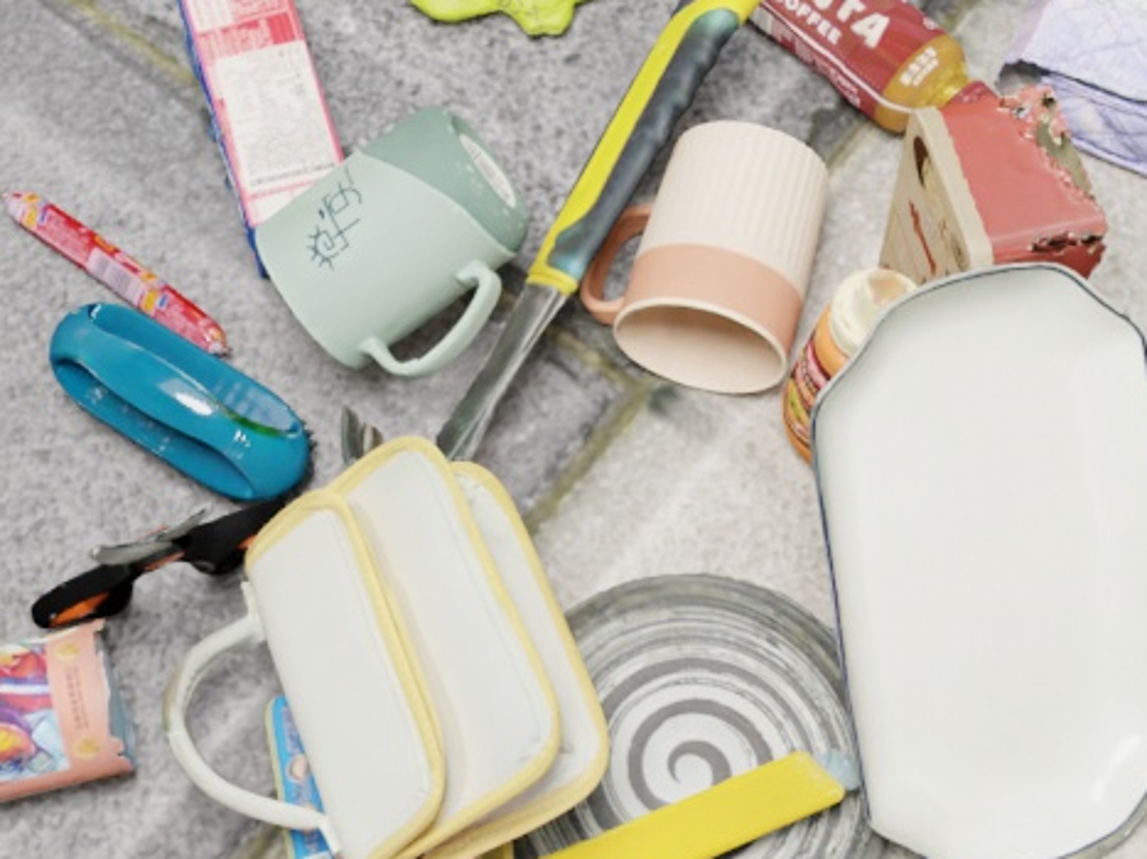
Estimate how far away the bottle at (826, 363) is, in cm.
100.7
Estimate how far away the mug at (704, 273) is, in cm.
108.4
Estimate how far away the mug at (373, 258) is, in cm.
103.8
